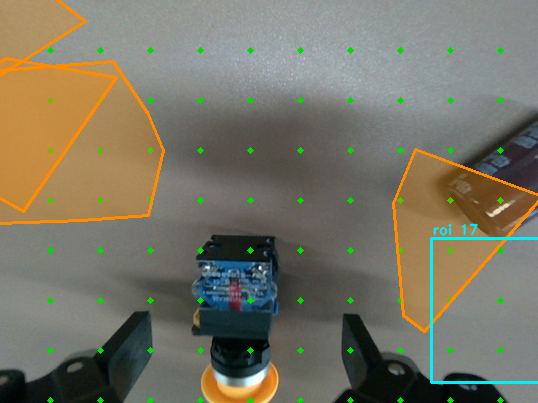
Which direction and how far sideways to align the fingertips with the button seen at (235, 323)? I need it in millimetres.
5 mm left.
